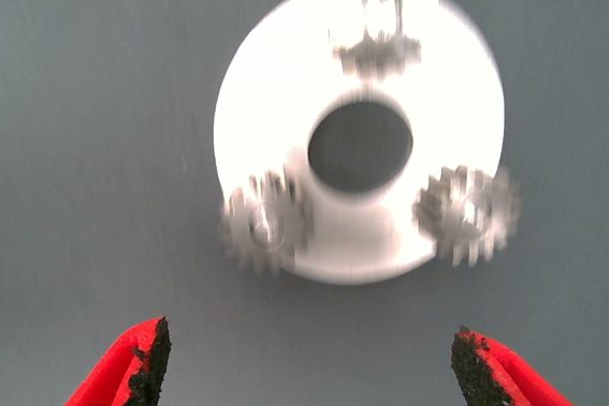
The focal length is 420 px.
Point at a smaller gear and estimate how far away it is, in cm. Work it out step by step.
Position in the image: (469, 208)
Endpoints: (464, 256), (468, 168)
Size in pixels = √((468 - 464)² + (256 - 168)²) = 88 px
Actual size ≈ 4.0 cm
Depth = focal length × actual size / size in pixels = 420 × 4.0 / 88 = 19.1 cm
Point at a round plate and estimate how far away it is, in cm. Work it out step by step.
Position in the image: (285, 80)
Endpoints: (215, 122), (499, 150)
Size in pixels = √((499 - 215)² + (150 - 122)²) = 285 px
Actual size ≈ 13.7 cm
Depth = focal length × actual size / size in pixels = 420 × 13.7 / 285 = 20.2 cm
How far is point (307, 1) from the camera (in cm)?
17.7
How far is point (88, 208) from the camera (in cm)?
21.1
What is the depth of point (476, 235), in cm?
18.6
